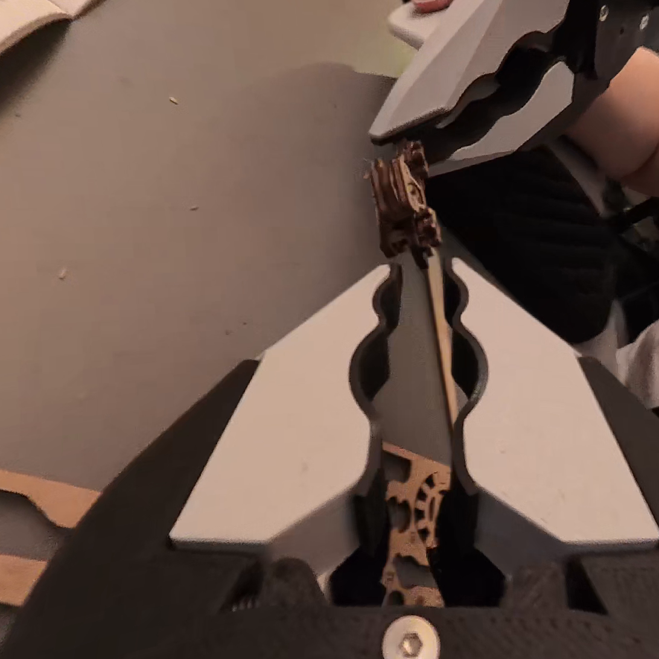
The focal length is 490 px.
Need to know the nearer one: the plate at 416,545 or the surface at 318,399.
The surface at 318,399.
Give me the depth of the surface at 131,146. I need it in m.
0.175 m.
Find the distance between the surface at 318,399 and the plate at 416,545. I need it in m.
0.112 m.
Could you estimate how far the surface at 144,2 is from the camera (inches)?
7.7 in.
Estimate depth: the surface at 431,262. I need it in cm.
22.9 cm.
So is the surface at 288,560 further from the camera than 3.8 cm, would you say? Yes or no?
Yes.
